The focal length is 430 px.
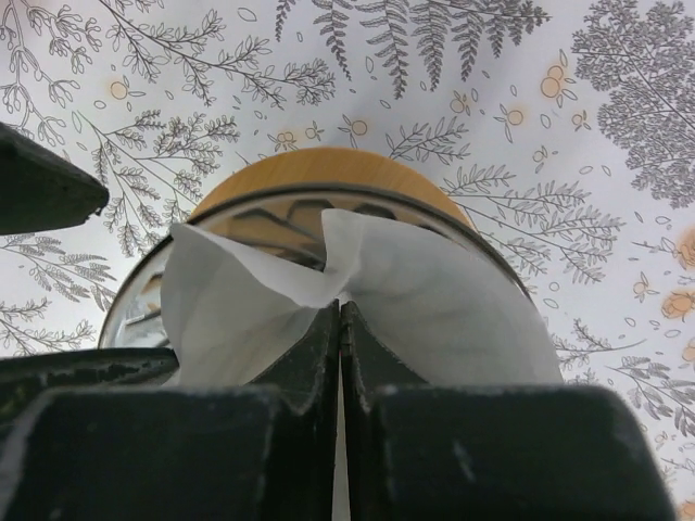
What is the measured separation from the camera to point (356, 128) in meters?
0.240

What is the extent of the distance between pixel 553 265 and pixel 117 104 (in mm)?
273

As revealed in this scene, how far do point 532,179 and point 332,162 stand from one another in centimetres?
16.0

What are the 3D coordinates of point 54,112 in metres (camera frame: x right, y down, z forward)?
(-0.163, -0.084, 0.236)

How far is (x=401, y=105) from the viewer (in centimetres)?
23.7

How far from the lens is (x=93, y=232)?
0.255 metres

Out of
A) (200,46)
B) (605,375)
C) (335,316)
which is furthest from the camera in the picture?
(605,375)

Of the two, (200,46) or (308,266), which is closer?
(308,266)

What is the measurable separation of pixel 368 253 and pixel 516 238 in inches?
5.93

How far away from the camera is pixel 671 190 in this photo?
251mm

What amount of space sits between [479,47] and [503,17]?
0.019m

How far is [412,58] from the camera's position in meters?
0.230

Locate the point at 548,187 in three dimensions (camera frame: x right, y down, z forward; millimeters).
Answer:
(120, -44, 250)

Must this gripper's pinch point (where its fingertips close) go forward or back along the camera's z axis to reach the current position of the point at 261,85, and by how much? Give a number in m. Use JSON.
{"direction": "forward", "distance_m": 0.084}

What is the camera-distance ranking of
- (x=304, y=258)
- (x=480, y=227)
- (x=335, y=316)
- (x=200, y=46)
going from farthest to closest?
(x=480, y=227) → (x=200, y=46) → (x=304, y=258) → (x=335, y=316)

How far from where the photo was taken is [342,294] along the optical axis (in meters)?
0.154

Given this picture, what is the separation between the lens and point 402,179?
0.142m

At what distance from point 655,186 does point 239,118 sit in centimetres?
24.7

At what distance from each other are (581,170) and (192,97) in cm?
22.7

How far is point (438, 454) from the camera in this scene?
3.1 centimetres

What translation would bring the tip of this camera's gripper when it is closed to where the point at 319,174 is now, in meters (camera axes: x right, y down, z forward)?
(-0.006, -0.046, -0.012)

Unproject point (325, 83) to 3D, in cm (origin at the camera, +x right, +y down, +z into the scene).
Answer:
(-1.1, -9.9, 23.3)

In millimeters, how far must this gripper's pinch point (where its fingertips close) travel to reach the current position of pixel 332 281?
11

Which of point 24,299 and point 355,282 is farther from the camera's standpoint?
point 24,299

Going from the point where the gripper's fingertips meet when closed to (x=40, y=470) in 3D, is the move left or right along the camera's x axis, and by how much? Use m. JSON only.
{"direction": "left", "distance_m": 0.020}

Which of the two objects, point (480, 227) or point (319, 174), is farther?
point (480, 227)

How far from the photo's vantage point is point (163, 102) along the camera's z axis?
235 millimetres
